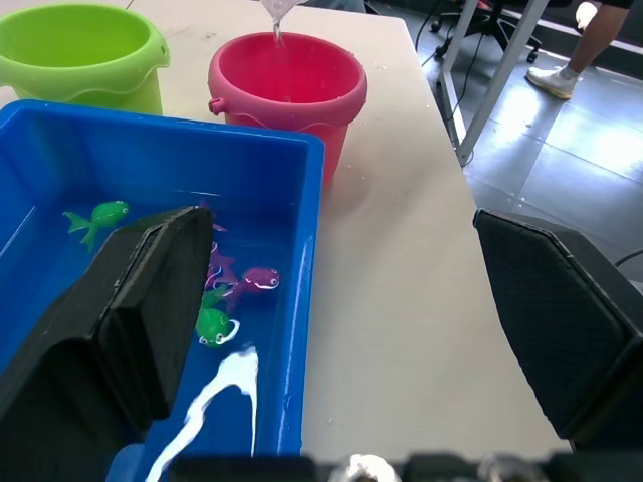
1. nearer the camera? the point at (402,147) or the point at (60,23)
the point at (60,23)
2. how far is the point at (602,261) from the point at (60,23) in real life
~37.9 centimetres
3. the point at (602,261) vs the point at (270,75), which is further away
the point at (270,75)
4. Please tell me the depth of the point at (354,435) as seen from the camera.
~21.4 centimetres
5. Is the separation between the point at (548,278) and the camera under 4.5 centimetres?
no
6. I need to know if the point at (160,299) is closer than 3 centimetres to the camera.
no
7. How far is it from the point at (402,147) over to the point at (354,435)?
~29.0 centimetres
